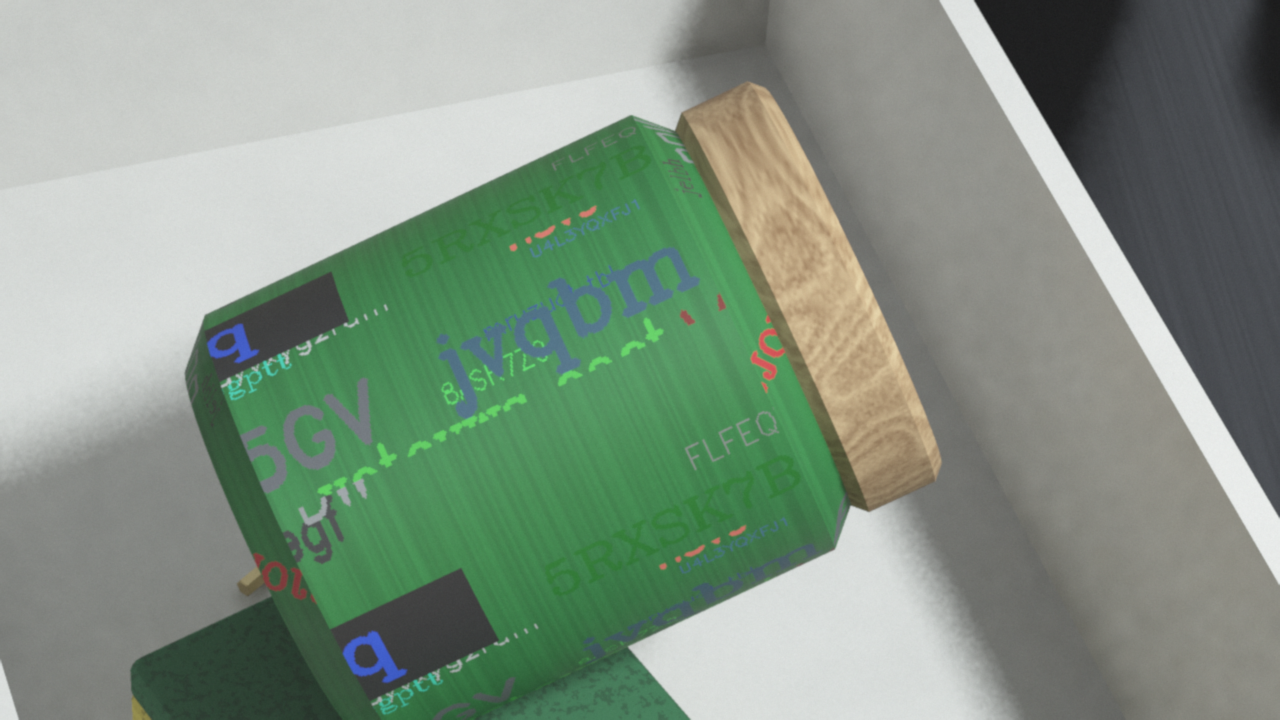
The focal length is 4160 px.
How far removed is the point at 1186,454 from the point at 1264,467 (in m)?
0.099

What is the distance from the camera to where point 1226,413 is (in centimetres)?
76.1

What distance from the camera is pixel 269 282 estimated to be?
2.513 ft

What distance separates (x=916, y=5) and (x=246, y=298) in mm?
163

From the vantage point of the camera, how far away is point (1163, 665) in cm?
68.4

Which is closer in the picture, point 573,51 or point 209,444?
point 209,444

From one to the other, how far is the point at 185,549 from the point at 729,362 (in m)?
0.160

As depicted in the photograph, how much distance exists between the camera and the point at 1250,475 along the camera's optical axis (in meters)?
0.648

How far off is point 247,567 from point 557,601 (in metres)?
0.128

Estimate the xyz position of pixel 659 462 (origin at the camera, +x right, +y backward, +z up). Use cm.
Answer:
(0.3, -59.5, -1.5)

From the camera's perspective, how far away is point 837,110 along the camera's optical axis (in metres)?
0.785

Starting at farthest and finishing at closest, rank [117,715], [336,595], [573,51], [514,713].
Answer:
1. [573,51]
2. [117,715]
3. [514,713]
4. [336,595]

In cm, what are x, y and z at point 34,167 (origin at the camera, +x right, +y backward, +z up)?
(-11.3, -77.8, 3.6)

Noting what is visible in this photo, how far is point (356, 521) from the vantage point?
0.593 meters

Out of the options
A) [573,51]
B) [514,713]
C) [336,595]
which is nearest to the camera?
[336,595]

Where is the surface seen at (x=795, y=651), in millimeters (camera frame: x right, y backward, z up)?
(27, -712, -50)

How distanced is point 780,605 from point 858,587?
15 millimetres

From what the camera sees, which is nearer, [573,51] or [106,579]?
[106,579]

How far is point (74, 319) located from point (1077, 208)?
0.189 meters

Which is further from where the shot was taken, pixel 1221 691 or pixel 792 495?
pixel 1221 691

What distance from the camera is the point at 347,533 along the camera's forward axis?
0.593 m

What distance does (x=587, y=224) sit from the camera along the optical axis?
0.601 metres

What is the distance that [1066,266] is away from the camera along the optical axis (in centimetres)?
69.0
